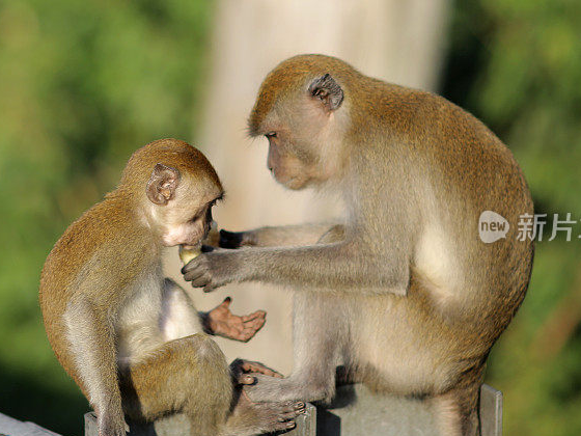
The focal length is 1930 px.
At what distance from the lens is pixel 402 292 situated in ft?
20.6

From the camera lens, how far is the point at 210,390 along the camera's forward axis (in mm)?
4741

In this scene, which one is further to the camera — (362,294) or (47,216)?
(47,216)

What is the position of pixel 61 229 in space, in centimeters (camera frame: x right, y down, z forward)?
(-198, 10, 1675)

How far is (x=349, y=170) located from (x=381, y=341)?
567 mm

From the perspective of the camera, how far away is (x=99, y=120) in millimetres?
17695

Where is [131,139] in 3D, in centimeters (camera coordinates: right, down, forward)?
(-146, -72, 1776)

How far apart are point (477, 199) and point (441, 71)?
333 inches

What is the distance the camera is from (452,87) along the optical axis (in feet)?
56.5

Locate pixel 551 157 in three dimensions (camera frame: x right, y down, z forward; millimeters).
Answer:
(2028, -472, 15038)

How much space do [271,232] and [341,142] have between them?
62 cm

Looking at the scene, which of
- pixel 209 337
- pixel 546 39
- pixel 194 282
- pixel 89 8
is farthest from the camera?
pixel 89 8

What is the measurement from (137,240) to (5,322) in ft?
35.9

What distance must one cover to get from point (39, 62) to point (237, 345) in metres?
4.79

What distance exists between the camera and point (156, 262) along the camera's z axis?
540 centimetres

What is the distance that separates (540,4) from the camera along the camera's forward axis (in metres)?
14.5

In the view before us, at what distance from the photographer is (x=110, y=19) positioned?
16.8 m

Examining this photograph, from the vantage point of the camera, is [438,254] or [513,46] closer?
[438,254]

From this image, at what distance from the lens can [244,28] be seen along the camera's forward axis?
1245cm

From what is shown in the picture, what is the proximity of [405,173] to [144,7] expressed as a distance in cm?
1147

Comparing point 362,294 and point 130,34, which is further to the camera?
point 130,34

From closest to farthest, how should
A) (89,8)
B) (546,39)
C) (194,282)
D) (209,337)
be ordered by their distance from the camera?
1. (209,337)
2. (194,282)
3. (546,39)
4. (89,8)

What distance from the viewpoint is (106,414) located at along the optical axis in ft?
15.0
